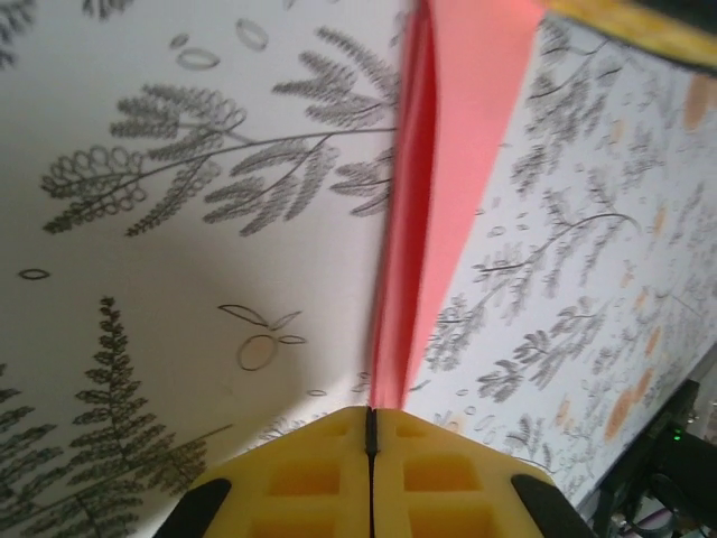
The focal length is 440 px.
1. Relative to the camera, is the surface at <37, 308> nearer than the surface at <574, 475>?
Yes
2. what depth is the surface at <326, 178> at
Approximately 88 mm
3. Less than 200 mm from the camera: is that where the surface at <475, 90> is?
Yes
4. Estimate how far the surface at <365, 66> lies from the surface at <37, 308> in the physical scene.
Approximately 71 mm
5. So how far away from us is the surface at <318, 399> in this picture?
Approximately 104 mm
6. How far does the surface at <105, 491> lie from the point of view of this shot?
Approximately 76 mm
